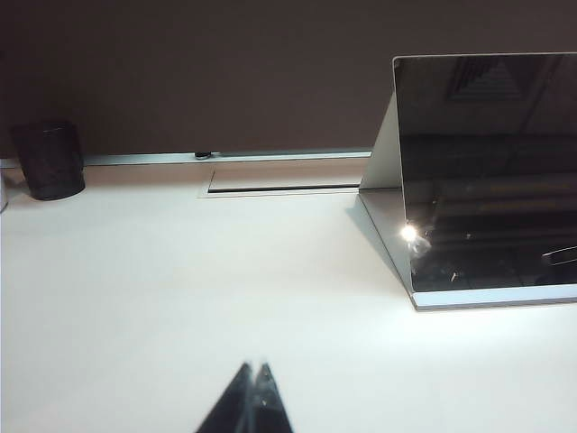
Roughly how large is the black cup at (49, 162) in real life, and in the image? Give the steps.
Physical span ~ 10.9 cm
Opposite edges: (41, 121), (57, 198)
Span in the image = sqrt((57 - 41)**2 + (198 - 121)**2) = 79 px
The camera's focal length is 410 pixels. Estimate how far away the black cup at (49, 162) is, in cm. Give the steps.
Distance from the camera = focal length * physical span / span in the image = 410 * 10.9 / 79 = 56.6 cm
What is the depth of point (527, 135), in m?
0.400
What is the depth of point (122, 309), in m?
0.364
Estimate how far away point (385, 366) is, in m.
0.302
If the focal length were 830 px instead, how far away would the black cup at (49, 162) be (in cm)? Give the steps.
Distance from the camera = focal length * physical span / span in the image = 830 * 10.9 / 79 = 114.5 cm
